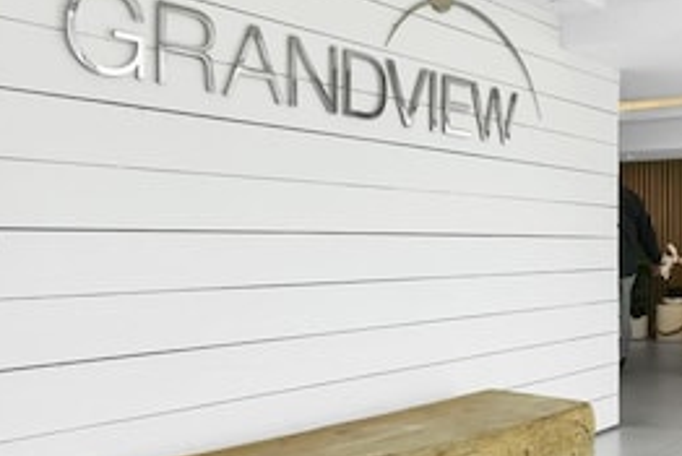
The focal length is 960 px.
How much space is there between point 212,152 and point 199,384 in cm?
85

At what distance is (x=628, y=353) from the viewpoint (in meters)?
10.7

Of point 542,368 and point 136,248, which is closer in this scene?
point 136,248

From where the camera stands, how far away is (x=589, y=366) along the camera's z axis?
19.8ft

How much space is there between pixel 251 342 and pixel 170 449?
20.3 inches

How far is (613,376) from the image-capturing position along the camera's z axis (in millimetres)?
6258

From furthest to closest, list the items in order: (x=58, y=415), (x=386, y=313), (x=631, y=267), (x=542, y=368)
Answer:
(x=631, y=267) → (x=542, y=368) → (x=386, y=313) → (x=58, y=415)

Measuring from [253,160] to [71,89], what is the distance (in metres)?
0.79

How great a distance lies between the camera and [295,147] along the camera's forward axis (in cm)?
403

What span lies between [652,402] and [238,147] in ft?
15.2

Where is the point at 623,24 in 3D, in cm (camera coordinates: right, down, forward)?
(165, -119, 547)

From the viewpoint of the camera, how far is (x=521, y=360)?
541 cm

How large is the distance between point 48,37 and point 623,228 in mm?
6422

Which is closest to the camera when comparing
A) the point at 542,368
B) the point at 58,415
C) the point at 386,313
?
the point at 58,415

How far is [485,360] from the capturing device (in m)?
5.11

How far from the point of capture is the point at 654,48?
5692 millimetres

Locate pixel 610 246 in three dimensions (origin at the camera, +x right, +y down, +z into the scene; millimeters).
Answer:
(1834, 124, 6359)

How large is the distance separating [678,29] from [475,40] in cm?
118

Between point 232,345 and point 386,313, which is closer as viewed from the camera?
point 232,345

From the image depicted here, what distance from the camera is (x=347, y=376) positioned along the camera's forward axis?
4239mm

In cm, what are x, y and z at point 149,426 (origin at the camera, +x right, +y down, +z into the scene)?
(-64, 68, 346)

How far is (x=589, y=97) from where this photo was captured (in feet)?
19.9

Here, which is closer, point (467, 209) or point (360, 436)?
point (360, 436)
